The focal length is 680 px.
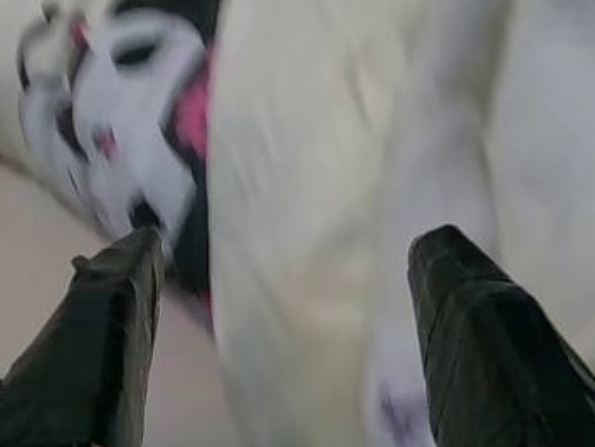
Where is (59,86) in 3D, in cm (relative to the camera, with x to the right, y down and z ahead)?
(-10.8, -6.2, 29.8)

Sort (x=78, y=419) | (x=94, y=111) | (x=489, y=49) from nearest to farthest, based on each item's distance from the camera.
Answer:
(x=78, y=419) < (x=489, y=49) < (x=94, y=111)

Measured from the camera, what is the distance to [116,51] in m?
0.28

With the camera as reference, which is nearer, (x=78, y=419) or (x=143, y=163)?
(x=78, y=419)

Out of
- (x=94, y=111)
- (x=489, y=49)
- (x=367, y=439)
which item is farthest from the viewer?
(x=94, y=111)

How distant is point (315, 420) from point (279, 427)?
0.01m

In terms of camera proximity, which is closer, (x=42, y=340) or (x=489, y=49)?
(x=42, y=340)

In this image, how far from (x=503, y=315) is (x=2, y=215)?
343 mm

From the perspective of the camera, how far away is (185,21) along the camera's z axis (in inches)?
10.76

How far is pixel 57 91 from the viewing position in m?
0.30

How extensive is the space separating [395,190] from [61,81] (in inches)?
7.21

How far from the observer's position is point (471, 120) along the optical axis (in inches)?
7.97

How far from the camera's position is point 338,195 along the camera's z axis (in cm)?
18.4

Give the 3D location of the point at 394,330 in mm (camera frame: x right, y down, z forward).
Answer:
(23, 26, 175)

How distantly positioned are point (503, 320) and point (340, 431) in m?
0.10

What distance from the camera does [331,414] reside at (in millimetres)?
178

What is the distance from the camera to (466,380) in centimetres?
8.6

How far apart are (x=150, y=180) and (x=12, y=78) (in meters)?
0.12

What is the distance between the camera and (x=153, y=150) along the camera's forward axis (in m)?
0.26

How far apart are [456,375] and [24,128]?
29.3cm

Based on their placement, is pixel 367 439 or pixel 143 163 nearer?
pixel 367 439

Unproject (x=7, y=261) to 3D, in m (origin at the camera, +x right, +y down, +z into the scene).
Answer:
(-0.150, 0.020, 0.341)

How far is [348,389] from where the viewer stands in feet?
0.58
